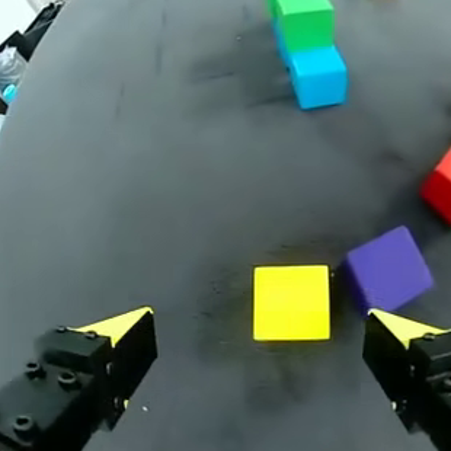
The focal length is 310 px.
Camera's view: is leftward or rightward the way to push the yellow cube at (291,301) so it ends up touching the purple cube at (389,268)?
rightward
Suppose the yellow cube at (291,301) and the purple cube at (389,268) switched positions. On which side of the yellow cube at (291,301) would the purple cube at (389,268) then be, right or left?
left
